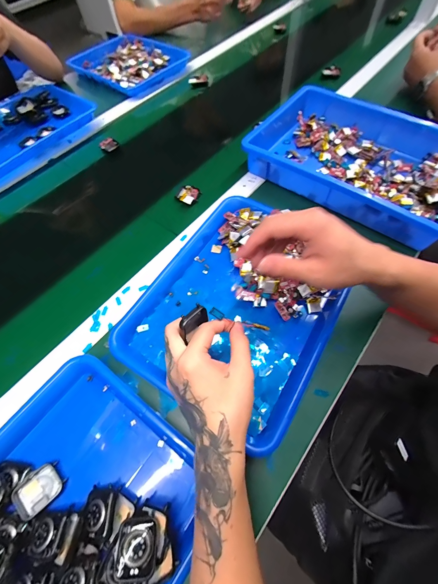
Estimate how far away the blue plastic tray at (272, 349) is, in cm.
36.7
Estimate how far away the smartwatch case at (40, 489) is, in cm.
27.9
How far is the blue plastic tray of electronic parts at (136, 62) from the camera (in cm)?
76.6
